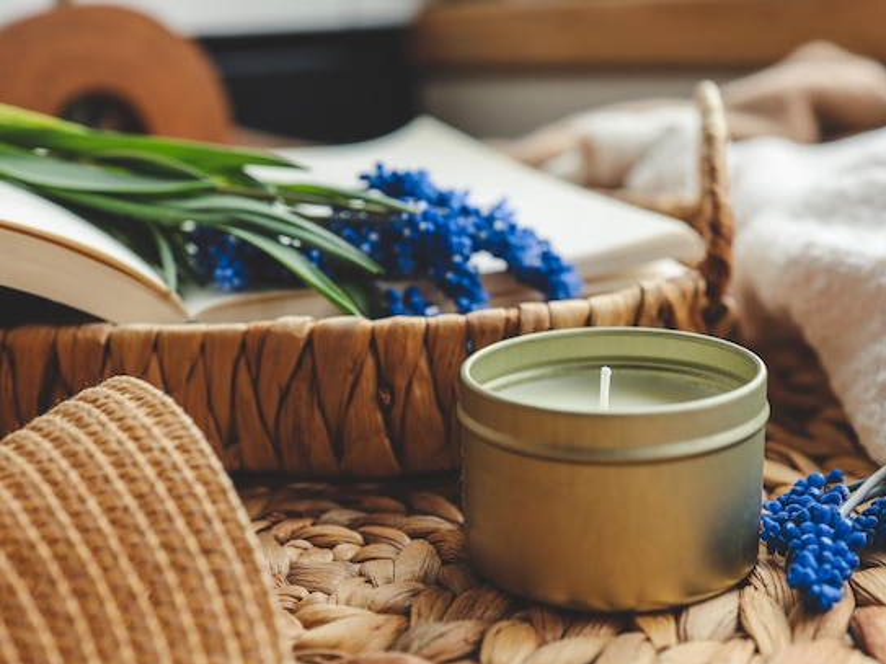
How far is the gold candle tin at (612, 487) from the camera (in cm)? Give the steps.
Edge pixels: (461, 464), (764, 464)
Actual size: about 10.6 cm
Size in the image = 764 - 461 = 303 px
Focal length: about 1060 px
Depth = focal length * actual size / size in the image = 1060 * 10.6 / 303 = 37.1 cm
